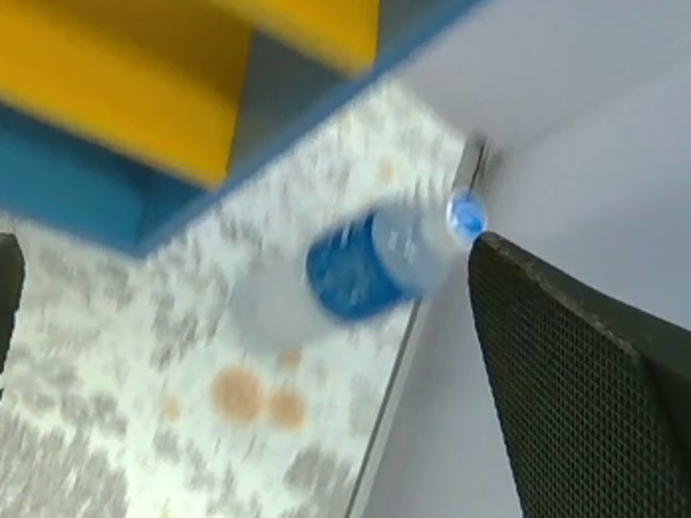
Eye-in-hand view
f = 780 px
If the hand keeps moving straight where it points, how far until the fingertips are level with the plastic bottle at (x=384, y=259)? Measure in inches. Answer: The forward offset of the plastic bottle at (x=384, y=259) from the gripper's fingertips along the tool axis is 6.1 inches.
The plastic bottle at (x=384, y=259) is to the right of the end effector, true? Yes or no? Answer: Yes
